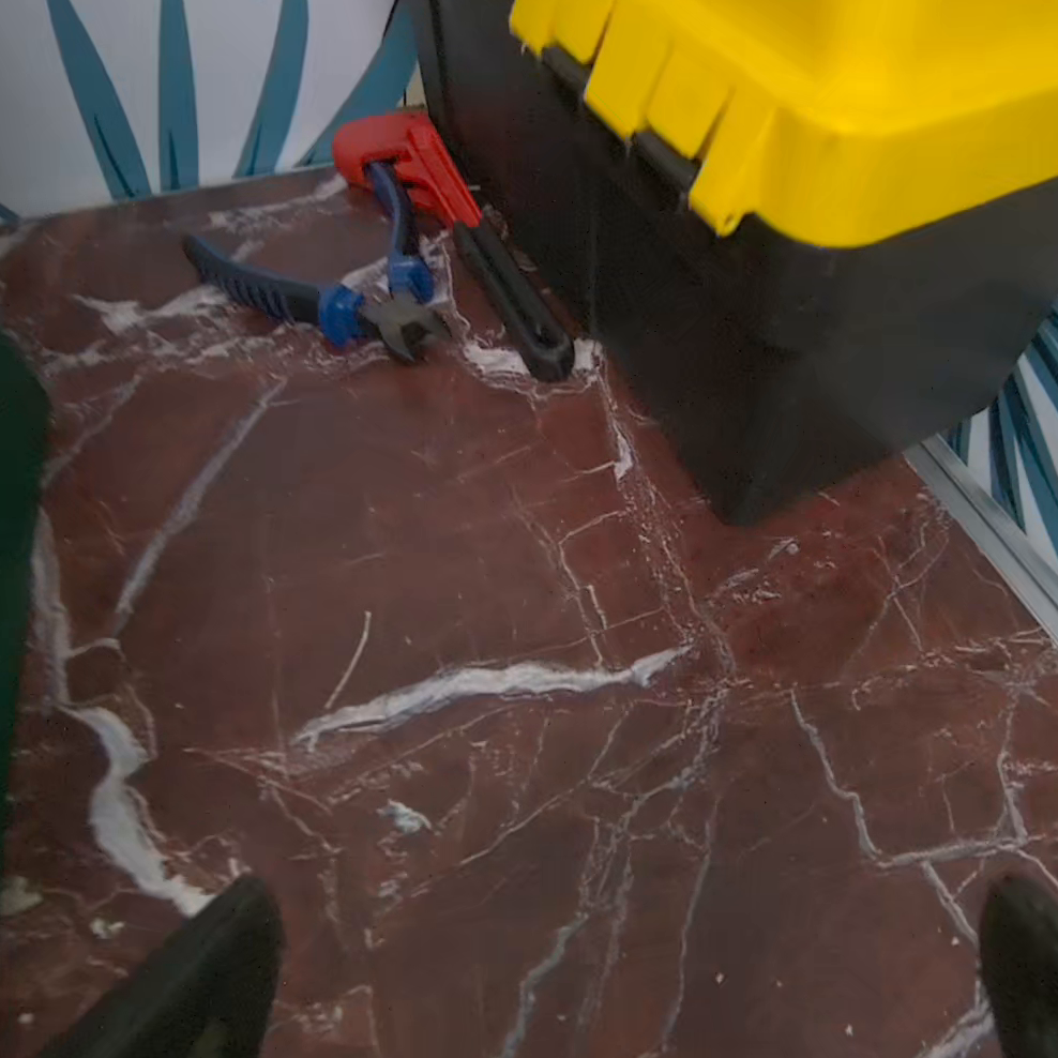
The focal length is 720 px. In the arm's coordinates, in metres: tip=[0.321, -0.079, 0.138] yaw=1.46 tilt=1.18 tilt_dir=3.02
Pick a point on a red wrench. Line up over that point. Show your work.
Red wrench: at (437, 168)
Going straight down, the gripper lands at: (617, 1042)
Error right in the picture ≈ -0.106 m
Error up in the picture ≈ 0.371 m
Picture right, in the arm's axes = (cos(yaw), sin(yaw)) = (cos(1.46), sin(1.46)) = (0.111, 0.994)
Picture up, in the arm's axes = (-sin(yaw), cos(yaw)) = (-0.994, 0.111)
Move = error right × picture right + error up × picture up = -0.106 × (0.111, 0.994) + 0.371 × (-0.994, 0.111) = (-0.381, -0.064) m
Target = tip + move = (0.321, -0.079) + (-0.381, -0.064) = (-0.060, -0.143) m
Distance to move = √((-0.381)² + (-0.064)²) = 0.386 m
Lined up before the move (within 0.02 m)? 0.386 ≥ 0.02, so no
